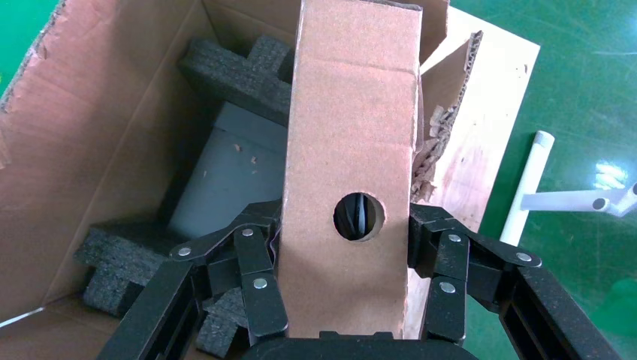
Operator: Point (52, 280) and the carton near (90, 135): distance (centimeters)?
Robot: 16.3
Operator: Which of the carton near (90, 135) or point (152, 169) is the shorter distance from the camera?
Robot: carton near (90, 135)
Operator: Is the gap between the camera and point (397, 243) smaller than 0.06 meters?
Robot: no
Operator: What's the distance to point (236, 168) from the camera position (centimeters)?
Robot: 49.1
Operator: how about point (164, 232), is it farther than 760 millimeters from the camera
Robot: no
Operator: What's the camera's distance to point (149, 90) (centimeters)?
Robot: 37.8
